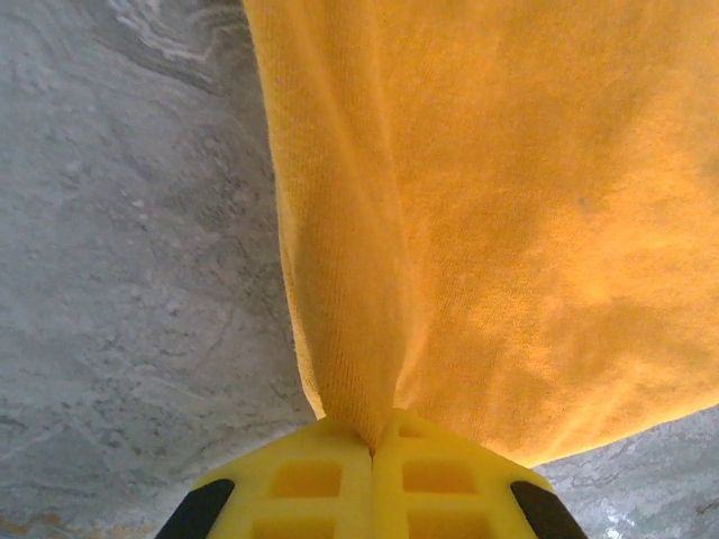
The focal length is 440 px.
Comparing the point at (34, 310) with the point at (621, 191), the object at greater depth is the point at (621, 191).
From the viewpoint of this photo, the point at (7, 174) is 6.6cm away.
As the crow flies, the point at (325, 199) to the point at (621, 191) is 7.8cm.
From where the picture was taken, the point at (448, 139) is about 9.2cm away.
